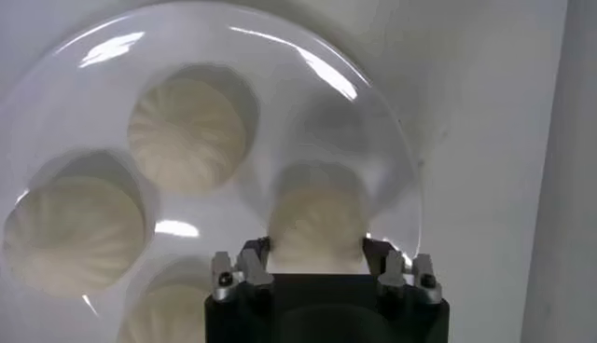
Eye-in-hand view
The photo places the surface at (39, 270) at a depth of 179 mm.
The photo places the surface at (347, 20) at a depth of 247 mm.
The photo places the surface at (563, 323) at a depth of 283 mm.
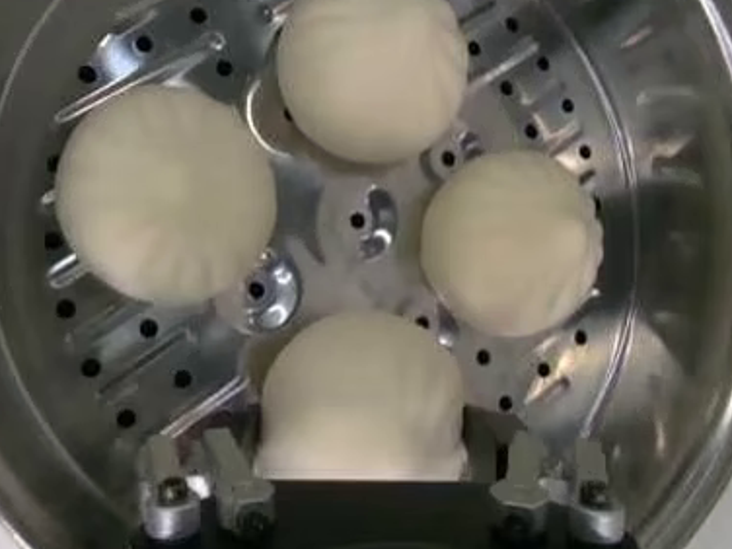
The photo places the surface at (629, 18) at a depth of 282 mm.
The photo places the surface at (641, 106) at a depth of 295 mm.
The photo places the surface at (143, 143) at a depth of 195 mm.
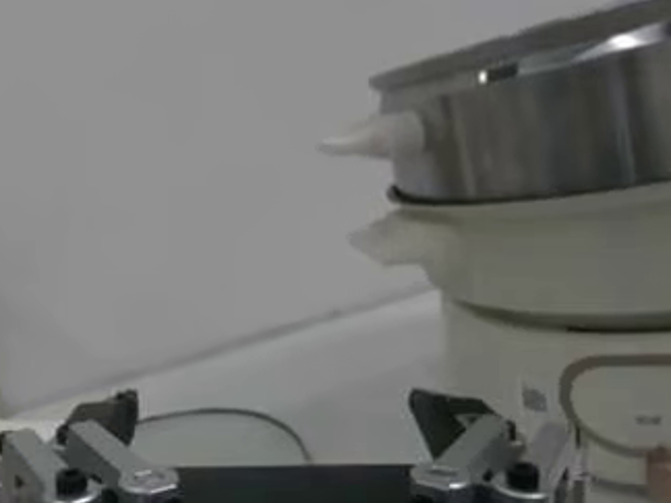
The photo places the surface at (587, 222) at a depth of 313 mm.
The photo places the surface at (508, 183) at a depth of 328 mm.
The photo places the surface at (96, 127) at a depth of 657 mm.
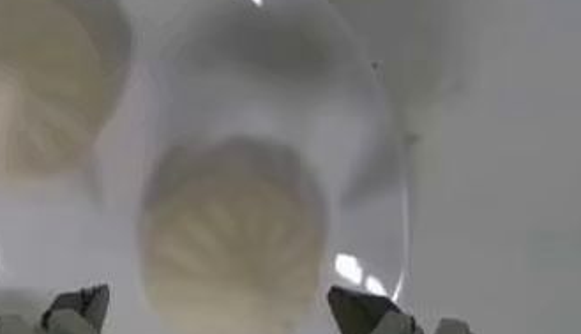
The photo places the surface at (447, 138) at a depth of 305 mm.
The photo places the surface at (364, 99) at a depth of 272 mm.
The photo places the surface at (6, 274) at a depth of 245 mm.
